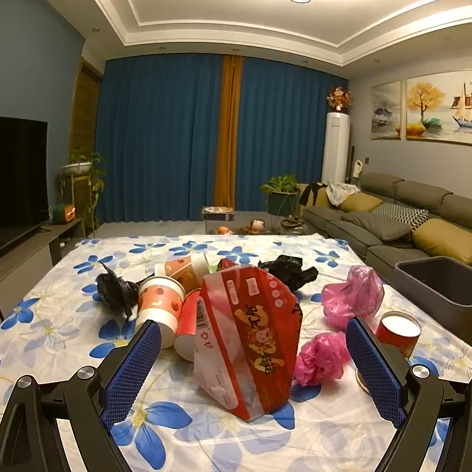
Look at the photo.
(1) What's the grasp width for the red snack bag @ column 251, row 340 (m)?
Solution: 0.107 m
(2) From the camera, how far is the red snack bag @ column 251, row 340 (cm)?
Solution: 24.2 cm
